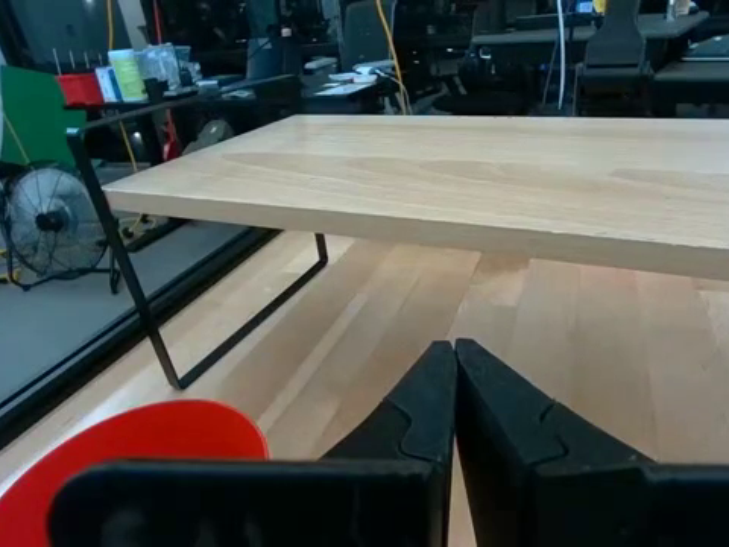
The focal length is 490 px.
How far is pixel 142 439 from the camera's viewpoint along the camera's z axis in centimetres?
26.6

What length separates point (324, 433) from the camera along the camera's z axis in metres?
0.308

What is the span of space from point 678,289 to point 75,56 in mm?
4281

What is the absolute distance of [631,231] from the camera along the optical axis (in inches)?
6.57

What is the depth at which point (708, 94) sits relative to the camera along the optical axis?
3.078ft

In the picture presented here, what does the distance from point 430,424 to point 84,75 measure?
304.9 centimetres

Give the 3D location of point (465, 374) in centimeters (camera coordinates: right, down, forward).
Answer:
(1.8, 1.8, 8.7)

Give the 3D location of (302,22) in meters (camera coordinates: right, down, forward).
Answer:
(-0.417, -1.732, 3.430)

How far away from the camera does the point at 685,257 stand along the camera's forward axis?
0.510 feet

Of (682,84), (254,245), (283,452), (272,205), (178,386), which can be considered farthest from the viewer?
(682,84)

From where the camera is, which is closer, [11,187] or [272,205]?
[272,205]

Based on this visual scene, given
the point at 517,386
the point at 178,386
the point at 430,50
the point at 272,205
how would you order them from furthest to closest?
the point at 430,50
the point at 178,386
the point at 272,205
the point at 517,386

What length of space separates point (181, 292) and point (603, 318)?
1.223 ft

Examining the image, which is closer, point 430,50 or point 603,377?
point 603,377

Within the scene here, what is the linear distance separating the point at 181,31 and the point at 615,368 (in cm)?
388.4

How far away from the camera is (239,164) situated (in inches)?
11.67

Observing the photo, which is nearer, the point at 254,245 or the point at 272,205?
the point at 272,205

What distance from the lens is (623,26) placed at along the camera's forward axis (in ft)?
1.990

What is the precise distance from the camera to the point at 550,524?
2.00 inches

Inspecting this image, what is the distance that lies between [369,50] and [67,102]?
165.6cm

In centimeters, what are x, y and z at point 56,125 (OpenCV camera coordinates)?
(-182.3, -88.0, 304.7)

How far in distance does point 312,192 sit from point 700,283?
35.5cm

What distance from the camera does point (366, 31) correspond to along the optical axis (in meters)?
2.922
